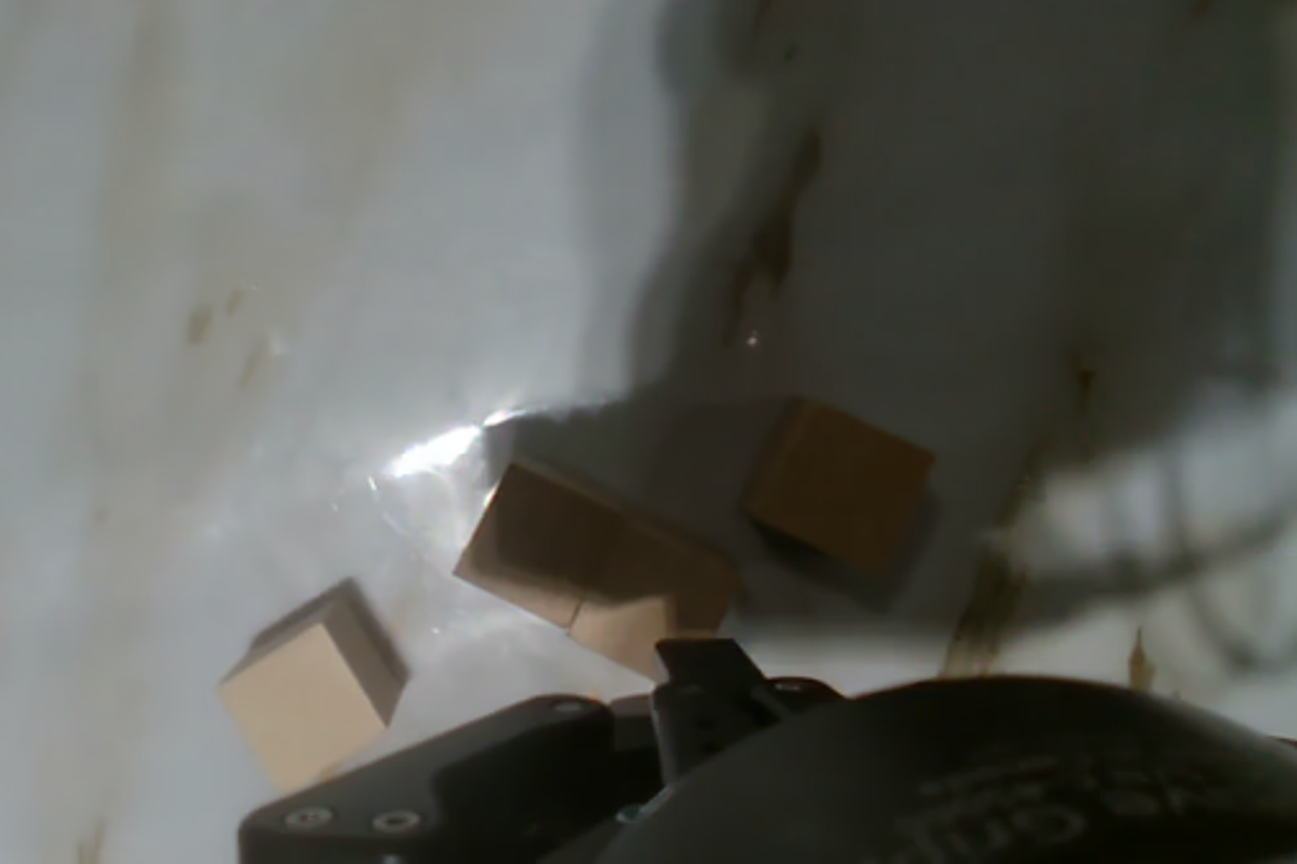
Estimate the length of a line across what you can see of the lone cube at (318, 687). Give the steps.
True span ≈ 4.5 cm
Endpoints: (243, 734), (391, 642)
Span in the image = √((391 - 243)² + (734 - 642)²) = 174 px
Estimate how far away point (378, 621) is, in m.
0.297
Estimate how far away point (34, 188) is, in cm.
29.5
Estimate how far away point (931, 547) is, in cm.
28.7
